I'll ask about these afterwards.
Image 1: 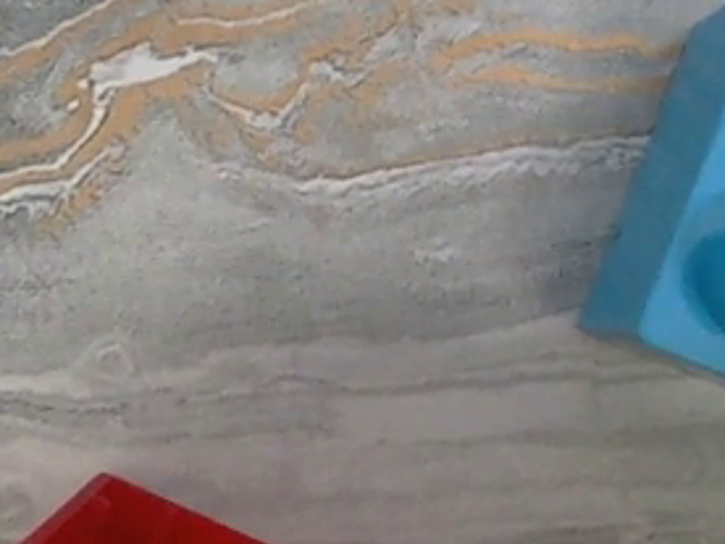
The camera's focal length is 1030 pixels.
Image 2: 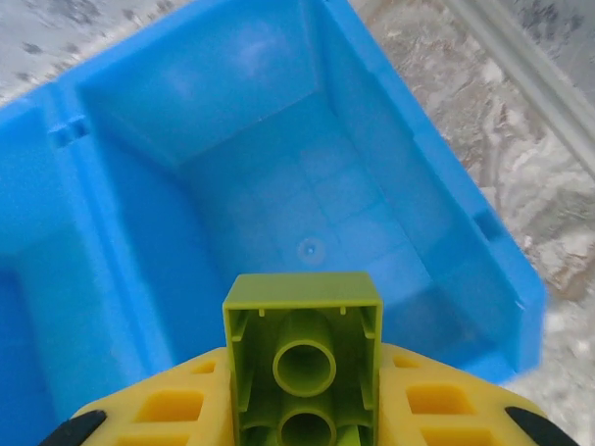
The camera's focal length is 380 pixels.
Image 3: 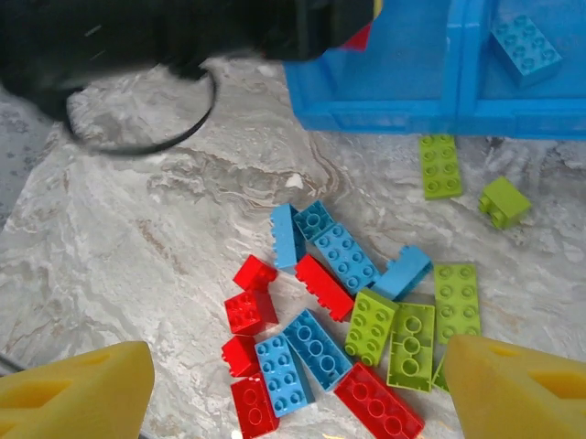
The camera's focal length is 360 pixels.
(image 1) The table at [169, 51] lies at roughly 9.6 cm from the camera.
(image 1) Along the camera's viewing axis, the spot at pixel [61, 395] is 9.6 cm out.
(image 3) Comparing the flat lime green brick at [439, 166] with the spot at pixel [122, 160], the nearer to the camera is the flat lime green brick at [439, 166].
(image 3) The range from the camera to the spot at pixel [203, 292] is 39.5 cm.
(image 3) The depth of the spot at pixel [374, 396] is 27.6 cm.
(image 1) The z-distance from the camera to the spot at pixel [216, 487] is 9.6 cm.
